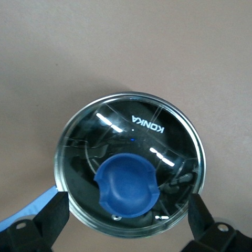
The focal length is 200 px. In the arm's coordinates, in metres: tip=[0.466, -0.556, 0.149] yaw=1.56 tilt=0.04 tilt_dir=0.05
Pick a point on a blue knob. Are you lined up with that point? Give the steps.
Blue knob: at (128, 184)
Going straight down, the gripper lands at: (130, 193)
Error right in the image ≈ -0.002 m
Error up in the image ≈ 0.009 m
Image right, in the arm's axes = (cos(yaw), sin(yaw)) = (cos(1.56), sin(1.56)) = (0.011, 1.000)
Image up, in the arm's axes = (-sin(yaw), cos(yaw)) = (-1.000, 0.011)
Move = error right × image right + error up × image up = -0.002 × (0.011, 1.000) + 0.009 × (-1.000, 0.011) = (-0.009, -0.002) m
Target = tip + move = (0.466, -0.556) + (-0.009, -0.002) = (0.457, -0.558) m
Length of the move = √((-0.009)² + (-0.002)²) = 0.009 m
Lined up (within 0.02 m)? 0.009 < 0.02, so yes
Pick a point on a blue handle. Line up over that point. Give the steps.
Blue handle: at (25, 213)
Going straight down, the gripper lands at: (130, 193)
Error right in the image ≈ -0.128 m
Error up in the image ≈ -0.044 m
Image right, in the arm's axes = (cos(yaw), sin(yaw)) = (cos(1.56), sin(1.56)) = (0.011, 1.000)
Image up, in the arm's axes = (-sin(yaw), cos(yaw)) = (-1.000, 0.011)
Move = error right × image right + error up × image up = -0.128 × (0.011, 1.000) + (-0.044) × (-1.000, 0.011) = (0.043, -0.128) m
Target = tip + move = (0.466, -0.556) + (0.043, -0.128) = (0.509, -0.684) m
Length of the move = √(0.043² + (-0.128)²) = 0.135 m
Lined up already (within 0.02 m)? 0.135 ≥ 0.02, so no
